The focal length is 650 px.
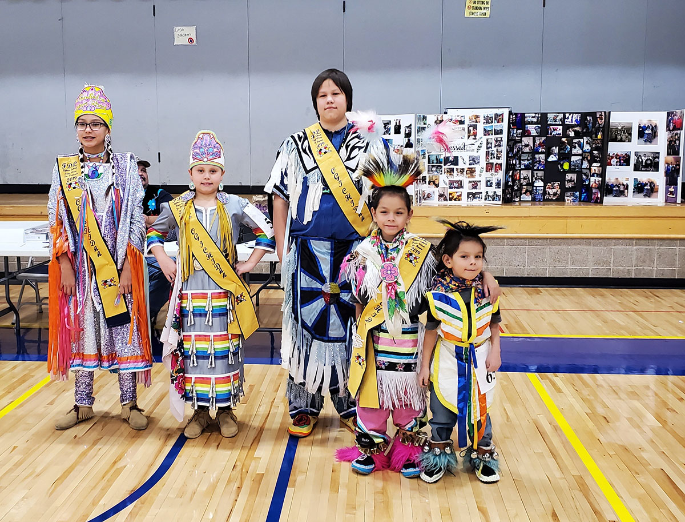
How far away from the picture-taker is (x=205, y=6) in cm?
725

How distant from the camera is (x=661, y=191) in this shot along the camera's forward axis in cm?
592

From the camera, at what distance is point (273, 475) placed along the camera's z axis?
2.45 metres

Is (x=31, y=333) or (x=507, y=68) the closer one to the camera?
(x=31, y=333)

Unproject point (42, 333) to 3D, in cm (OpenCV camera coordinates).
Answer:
(-207, 50, 445)

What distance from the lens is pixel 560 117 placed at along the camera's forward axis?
626 cm

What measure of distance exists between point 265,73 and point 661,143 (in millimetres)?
4202

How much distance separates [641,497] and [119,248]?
7.36 feet

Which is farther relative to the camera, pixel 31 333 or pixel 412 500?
pixel 31 333

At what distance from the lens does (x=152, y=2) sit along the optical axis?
7285mm

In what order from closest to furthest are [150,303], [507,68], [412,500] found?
[412,500] < [150,303] < [507,68]

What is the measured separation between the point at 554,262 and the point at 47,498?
4.70 meters

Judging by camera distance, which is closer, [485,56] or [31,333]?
[31,333]

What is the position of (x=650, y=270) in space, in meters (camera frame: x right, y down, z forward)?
(2.76, 0.08, 5.79)

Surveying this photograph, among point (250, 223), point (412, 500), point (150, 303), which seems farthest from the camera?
point (150, 303)

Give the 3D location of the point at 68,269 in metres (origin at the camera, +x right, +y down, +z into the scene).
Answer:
(-1.16, 0.03, 2.74)

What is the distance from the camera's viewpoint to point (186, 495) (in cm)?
230

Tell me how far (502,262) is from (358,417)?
12.2ft

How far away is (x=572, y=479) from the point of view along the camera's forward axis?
241 centimetres

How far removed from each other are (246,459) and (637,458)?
156 cm

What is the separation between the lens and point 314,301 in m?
2.63

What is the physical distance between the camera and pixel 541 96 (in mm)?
7180

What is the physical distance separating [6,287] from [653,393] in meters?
4.19
